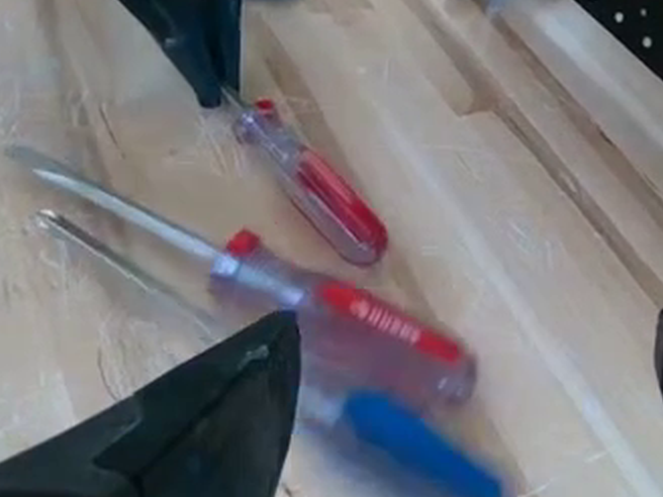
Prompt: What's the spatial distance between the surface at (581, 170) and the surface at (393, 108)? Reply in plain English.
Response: They're about 11.2cm apart.

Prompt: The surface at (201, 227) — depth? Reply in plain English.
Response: Close to 29.2cm.

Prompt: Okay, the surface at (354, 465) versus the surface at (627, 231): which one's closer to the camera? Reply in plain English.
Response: The surface at (354, 465), I think.

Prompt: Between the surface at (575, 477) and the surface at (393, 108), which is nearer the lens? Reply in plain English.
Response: The surface at (575, 477) is closest.

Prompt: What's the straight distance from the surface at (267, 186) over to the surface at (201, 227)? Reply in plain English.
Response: I get 3.8cm.

